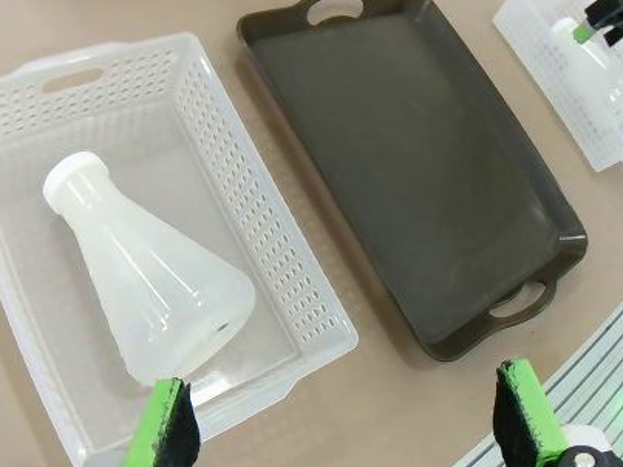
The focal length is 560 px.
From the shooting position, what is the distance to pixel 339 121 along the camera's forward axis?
21.93 inches

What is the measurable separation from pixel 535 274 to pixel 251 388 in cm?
35.3

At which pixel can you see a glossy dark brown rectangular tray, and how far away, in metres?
(432,173), 0.577 metres

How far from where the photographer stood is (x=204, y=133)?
18.23 inches

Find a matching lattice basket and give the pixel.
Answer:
(291, 268)

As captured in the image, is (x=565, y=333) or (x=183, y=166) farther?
(x=565, y=333)

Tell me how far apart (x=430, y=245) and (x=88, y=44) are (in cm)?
38.5

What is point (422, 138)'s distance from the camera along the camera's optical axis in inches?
23.29

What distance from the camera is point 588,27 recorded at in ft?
2.136

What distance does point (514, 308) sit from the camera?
0.550 m

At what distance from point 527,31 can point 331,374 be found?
1.759 feet

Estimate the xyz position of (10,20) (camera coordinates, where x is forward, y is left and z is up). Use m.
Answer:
(0.460, 0.292, 0.204)

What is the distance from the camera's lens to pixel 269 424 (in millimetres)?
421

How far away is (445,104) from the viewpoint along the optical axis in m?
0.628

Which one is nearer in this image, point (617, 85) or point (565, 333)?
point (565, 333)

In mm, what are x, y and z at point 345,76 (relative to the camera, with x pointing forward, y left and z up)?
(585, -36, 168)

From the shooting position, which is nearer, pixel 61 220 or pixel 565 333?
pixel 61 220

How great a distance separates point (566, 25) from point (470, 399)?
22.75 inches

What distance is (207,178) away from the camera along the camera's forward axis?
0.477 m
